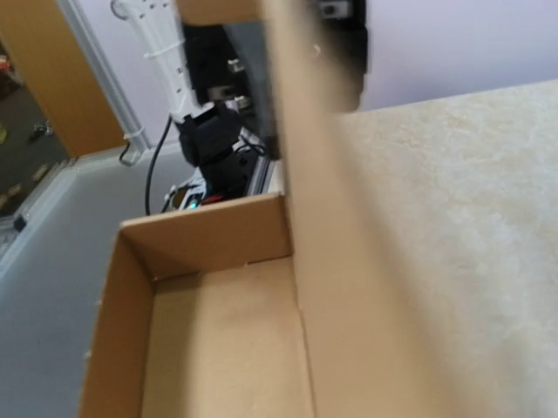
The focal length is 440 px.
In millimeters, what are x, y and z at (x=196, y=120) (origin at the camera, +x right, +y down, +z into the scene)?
(-107, -122, 601)

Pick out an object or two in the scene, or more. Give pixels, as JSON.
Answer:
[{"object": "blurred cardboard panel", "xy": [340, 261]}]

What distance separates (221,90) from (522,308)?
347 mm

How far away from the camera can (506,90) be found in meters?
0.70

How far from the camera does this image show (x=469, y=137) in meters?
0.63

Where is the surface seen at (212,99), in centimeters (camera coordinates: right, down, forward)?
(-3.6, -6.4, 25.5)

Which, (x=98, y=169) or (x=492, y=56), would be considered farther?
(x=98, y=169)

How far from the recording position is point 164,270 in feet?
0.90

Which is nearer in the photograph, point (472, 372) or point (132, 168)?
point (472, 372)

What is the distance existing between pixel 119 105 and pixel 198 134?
0.35 meters

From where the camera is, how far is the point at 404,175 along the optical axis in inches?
23.88

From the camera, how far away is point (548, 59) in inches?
27.82

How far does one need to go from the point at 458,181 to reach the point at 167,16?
1.448ft

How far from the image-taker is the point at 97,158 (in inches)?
39.38

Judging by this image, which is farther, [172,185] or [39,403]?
[172,185]

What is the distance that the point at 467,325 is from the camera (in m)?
0.40

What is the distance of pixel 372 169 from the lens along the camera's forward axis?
641mm

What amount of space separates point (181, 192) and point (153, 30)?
29.4cm
